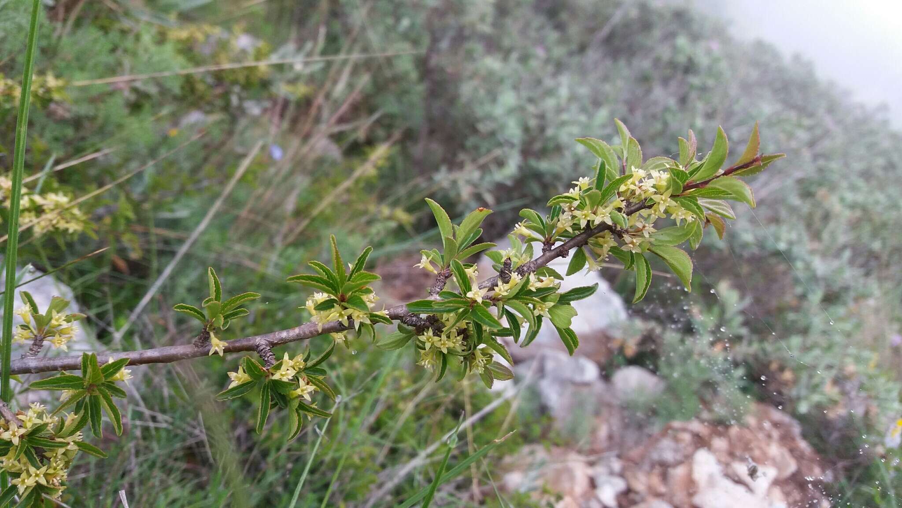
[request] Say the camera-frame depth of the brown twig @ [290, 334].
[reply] 230mm
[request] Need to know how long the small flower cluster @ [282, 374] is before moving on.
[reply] 32mm
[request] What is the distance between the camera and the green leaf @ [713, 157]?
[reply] 220mm
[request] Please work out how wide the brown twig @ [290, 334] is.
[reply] 4mm
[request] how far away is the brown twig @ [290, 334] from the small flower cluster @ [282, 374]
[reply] 14mm
